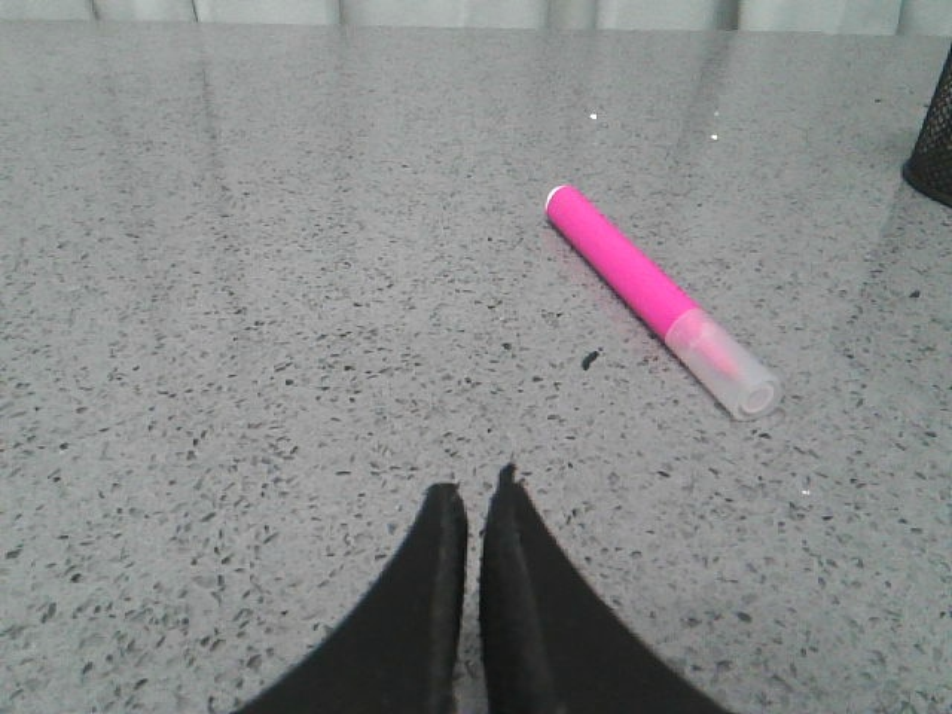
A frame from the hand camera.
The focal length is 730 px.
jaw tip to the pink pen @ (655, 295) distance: 14.0 centimetres
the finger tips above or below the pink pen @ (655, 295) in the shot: below
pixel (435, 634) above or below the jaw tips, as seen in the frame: below
